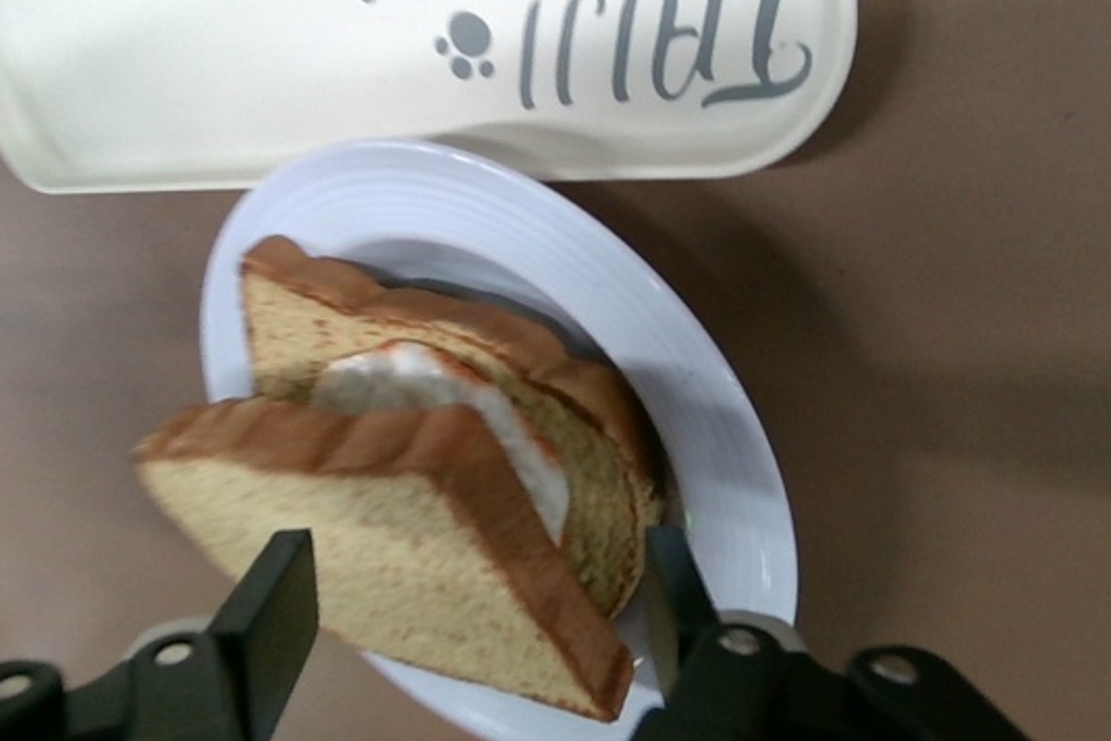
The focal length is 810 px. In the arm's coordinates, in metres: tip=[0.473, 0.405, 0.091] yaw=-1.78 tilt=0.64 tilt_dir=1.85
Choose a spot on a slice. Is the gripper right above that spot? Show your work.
Slice: at (447, 578)
Going straight down, the gripper lands at: (619, 411)
Gap right in the image ~ -0.021 m
Gap up in the image ~ -0.028 m
Image right, in the arm's axes = (cos(yaw), sin(yaw)) = (cos(-1.78), sin(-1.78)) = (-0.208, -0.978)
Image up, in the arm's axes = (-sin(yaw), cos(yaw)) = (0.978, -0.208)
Move = gap right * image right + gap up * image up = -0.021 * (-0.208, -0.978) + (-0.028) * (0.978, -0.208) = (-0.023, 0.026) m
New position = tip + move = (0.473, 0.405) + (-0.023, 0.026) = (0.450, 0.431) m
Distance to move = sqrt((-0.023)**2 + 0.026**2) = 0.035 m
Lined up (within 0.02 m)? 0.035 >= 0.02, so no
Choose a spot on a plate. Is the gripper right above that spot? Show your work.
Plate: at (405, 208)
Going straight down, the gripper lands at: (619, 411)
Gap right in the image ~ -0.066 m
Gap up in the image ~ 0.045 m
Image right, in the arm's axes = (cos(yaw), sin(yaw)) = (cos(-1.78), sin(-1.78)) = (-0.208, -0.978)
Image up, in the arm's axes = (-sin(yaw), cos(yaw)) = (0.978, -0.208)
Move = gap right * image right + gap up * image up = -0.066 * (-0.208, -0.978) + 0.045 * (0.978, -0.208) = (0.058, 0.055) m
New position = tip + move = (0.473, 0.405) + (0.058, 0.055) = (0.531, 0.460) m
Distance to move = sqrt(0.058**2 + 0.055**2) = 0.080 m
Lined up (within 0.02 m)? 0.080 >= 0.02, so no
